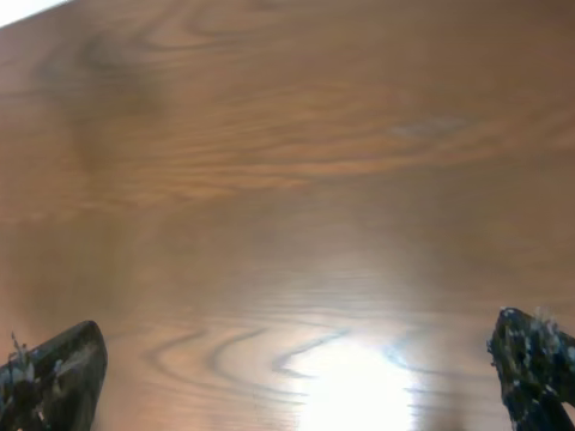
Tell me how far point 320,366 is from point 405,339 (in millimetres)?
109

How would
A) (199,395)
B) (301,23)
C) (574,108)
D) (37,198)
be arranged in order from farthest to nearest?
(37,198) → (199,395) → (301,23) → (574,108)

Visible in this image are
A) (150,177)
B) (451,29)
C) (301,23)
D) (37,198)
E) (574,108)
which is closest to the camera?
(574,108)

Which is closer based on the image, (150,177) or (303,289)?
(303,289)

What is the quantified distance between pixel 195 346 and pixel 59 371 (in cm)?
48.7

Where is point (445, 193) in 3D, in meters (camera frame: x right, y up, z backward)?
(0.175, 0.025, -0.432)

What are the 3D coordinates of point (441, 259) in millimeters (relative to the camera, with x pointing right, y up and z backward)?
(171, -49, -432)

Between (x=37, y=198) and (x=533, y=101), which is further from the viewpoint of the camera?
(x=37, y=198)

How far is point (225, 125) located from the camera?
0.526 m

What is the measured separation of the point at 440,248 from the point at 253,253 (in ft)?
0.748

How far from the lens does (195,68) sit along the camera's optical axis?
1.786 feet

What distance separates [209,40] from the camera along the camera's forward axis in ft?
1.765

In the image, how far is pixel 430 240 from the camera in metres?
0.436

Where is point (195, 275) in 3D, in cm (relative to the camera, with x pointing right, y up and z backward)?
(-12.6, -8.3, -53.6)

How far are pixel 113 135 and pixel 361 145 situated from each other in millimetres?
377

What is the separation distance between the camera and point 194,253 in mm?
538

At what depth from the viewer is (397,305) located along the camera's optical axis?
44.7 cm

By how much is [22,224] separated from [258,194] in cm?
43.8

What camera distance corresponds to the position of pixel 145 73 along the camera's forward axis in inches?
22.56

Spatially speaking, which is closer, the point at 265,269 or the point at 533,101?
the point at 533,101

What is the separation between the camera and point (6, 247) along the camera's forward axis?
66.4 centimetres

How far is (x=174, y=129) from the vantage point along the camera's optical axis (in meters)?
0.554

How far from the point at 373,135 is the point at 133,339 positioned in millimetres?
443
